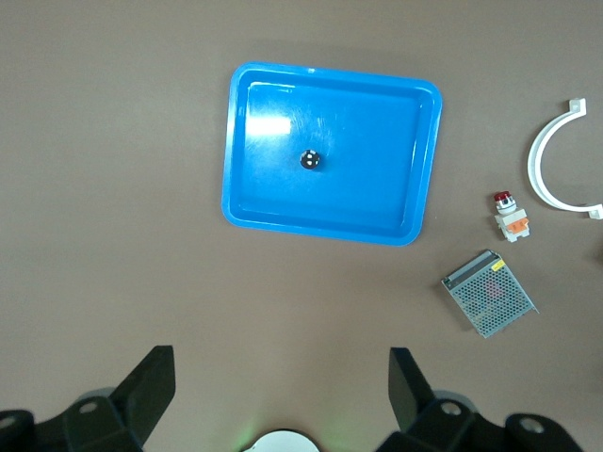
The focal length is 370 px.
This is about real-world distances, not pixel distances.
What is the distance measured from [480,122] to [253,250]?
0.43m

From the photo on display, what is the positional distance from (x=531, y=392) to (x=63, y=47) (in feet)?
3.36

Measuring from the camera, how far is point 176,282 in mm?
666

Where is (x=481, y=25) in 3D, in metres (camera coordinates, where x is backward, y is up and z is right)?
(-0.565, 0.319, 0.277)

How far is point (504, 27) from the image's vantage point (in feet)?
1.85

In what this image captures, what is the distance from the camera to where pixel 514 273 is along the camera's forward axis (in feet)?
2.09

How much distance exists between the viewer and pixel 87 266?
26.27 inches

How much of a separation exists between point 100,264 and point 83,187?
0.14 metres

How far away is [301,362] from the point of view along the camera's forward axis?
0.69 metres

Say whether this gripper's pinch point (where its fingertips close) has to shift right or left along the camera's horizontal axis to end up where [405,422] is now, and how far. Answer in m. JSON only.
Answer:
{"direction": "right", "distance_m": 0.044}

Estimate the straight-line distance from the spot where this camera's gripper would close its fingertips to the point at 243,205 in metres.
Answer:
0.48

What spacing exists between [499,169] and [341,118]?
10.91 inches

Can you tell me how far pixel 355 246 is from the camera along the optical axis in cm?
63.9

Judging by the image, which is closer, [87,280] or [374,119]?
[374,119]

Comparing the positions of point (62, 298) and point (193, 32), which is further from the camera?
point (62, 298)

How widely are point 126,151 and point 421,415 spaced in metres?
0.65

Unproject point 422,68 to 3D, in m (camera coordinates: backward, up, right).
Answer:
(-0.580, 0.259, 0.189)

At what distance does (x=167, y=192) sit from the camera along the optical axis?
0.64m

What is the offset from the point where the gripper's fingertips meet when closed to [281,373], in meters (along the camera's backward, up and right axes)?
(-0.527, -0.210, -0.034)

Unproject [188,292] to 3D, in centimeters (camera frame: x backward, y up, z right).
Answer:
(-66.9, -11.4, -21.2)

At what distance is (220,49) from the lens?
1.927 ft

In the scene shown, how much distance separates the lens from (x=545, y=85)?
0.58 metres

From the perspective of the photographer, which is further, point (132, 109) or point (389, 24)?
point (132, 109)

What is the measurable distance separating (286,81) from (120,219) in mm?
378

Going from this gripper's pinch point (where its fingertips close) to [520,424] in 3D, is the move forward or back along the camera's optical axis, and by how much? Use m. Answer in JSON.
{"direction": "back", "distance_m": 0.068}
